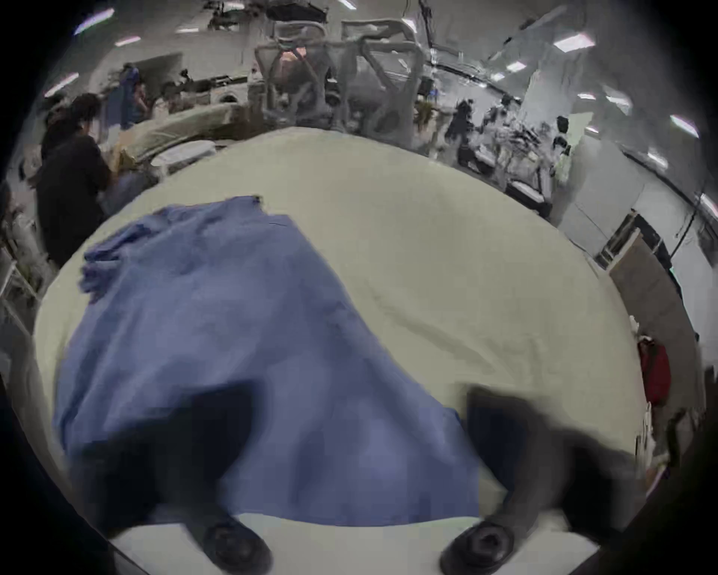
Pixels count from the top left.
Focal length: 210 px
Q1. What depth does the camera see pixel [267, 206] at? Report lengths in cm. No need to be exact. Write numbers in words.
A1. thirty-two centimetres

Q2. Can you see whether pixel [324, 166] or pixel [544, 286] is farther from the camera?
A2. pixel [324, 166]

Q3. Where along the depth axis is pixel [492, 324], counting from the camera? Report lengths in cm. No need to be exact. Write numbers in words.
A3. twenty-five centimetres

Q4. Is pixel [437, 246] further away from the camera than pixel [336, 190]? (yes/no)
A4. no

Q5. Tell me the distance between pixel [267, 206] and pixel [544, 286]. Report lengths in cm. No need to be exact. Write numbers in words.
A5. fifty-seven centimetres

Q6. depth from camera for pixel [433, 230]
Report lengths in cm. No need to be exact. Write numbers in words.
A6. thirty-six centimetres

